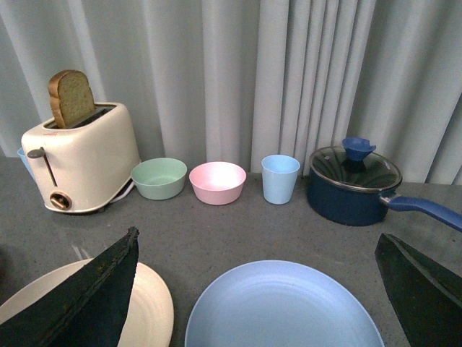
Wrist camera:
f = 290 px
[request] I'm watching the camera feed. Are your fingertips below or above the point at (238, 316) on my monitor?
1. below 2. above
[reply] 2
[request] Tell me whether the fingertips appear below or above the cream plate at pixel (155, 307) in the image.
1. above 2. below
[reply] 1
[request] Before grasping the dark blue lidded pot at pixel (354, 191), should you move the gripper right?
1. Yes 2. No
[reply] 1
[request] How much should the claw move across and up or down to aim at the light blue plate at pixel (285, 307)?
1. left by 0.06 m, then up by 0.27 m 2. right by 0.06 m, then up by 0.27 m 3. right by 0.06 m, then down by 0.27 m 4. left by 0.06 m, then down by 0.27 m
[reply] 3
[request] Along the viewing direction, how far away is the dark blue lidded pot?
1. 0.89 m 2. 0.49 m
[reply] 2
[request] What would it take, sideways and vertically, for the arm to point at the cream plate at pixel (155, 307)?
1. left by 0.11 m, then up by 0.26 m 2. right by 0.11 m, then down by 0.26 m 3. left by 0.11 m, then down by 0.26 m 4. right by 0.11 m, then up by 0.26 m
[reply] 3
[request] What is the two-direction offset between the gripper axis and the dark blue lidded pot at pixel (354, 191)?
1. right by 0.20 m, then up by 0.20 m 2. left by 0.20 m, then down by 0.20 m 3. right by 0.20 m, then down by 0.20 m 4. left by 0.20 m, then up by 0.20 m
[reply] 3
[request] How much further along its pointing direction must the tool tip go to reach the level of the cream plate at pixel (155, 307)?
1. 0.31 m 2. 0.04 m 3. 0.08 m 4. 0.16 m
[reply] 4
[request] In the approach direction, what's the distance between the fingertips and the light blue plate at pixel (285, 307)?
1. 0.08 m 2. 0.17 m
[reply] 2
